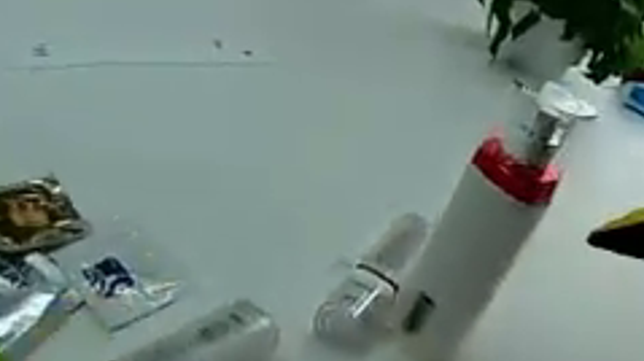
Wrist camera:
Input: If the robot picked up the small white bottle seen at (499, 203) and carried it over to the potted plant, would it move up or down in the image?
Output: up
Input: If a person carried the potted plant to the small white bottle, would they be moving it farther from the camera or closer to the camera?
Output: closer
Input: Is the small white bottle too wide relative to a 8.9 cm gripper opening?
Output: no
